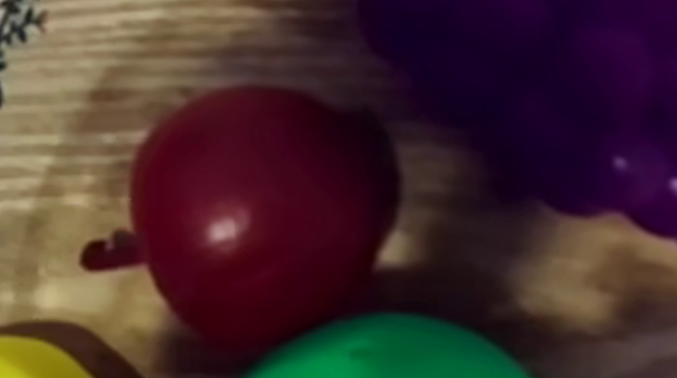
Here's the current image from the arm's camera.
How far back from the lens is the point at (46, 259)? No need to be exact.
About 16 centimeters.
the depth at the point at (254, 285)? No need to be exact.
About 12 centimeters.
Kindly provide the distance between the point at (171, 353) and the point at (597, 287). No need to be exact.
About 10 centimeters.
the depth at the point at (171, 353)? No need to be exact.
About 16 centimeters.
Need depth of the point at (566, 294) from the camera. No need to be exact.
About 15 centimeters.
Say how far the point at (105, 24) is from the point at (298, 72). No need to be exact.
About 5 centimeters.
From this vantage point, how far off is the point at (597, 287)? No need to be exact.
About 15 centimeters.
